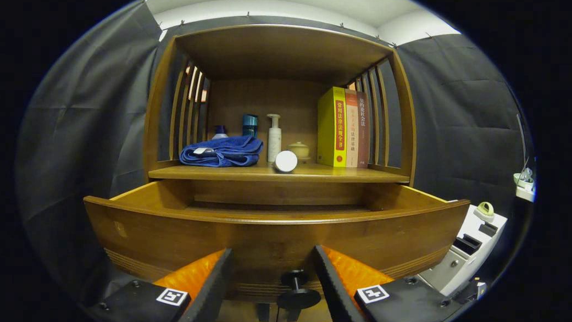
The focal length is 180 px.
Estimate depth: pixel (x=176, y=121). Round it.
That's 0.46 metres.
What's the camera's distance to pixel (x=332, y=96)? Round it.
0.58 metres from the camera.
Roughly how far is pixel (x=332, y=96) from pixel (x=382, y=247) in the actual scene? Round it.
It comes to 0.56 metres.
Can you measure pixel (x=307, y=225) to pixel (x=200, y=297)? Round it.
Roughly 0.11 metres in a straight line.
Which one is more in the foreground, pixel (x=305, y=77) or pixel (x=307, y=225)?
Pixel (x=307, y=225) is nearer the lens.
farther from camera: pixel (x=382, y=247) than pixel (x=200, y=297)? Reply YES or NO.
YES
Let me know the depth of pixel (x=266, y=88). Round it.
Depth: 0.74 metres.
